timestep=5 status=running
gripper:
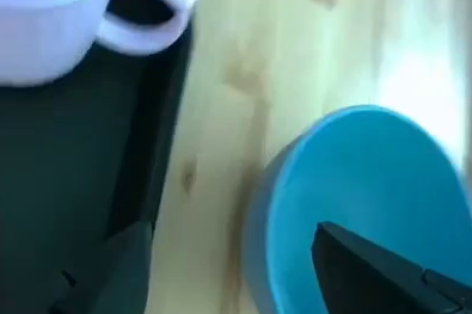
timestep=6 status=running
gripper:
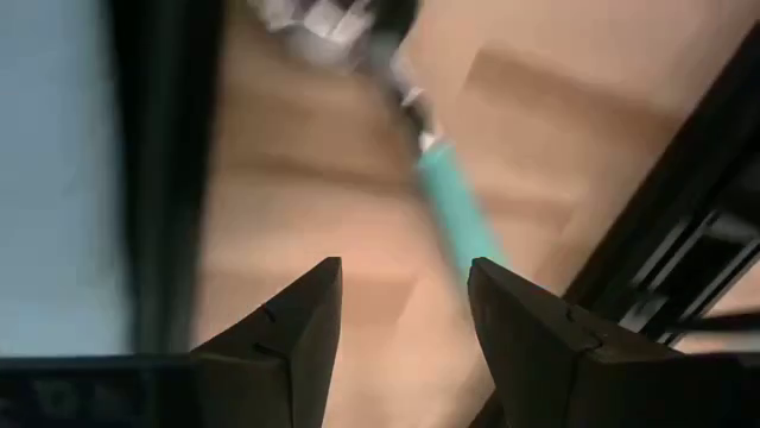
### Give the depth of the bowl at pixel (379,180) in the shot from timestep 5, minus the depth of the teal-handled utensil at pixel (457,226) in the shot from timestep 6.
13.5 cm

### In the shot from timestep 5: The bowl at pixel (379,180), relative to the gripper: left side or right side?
Right

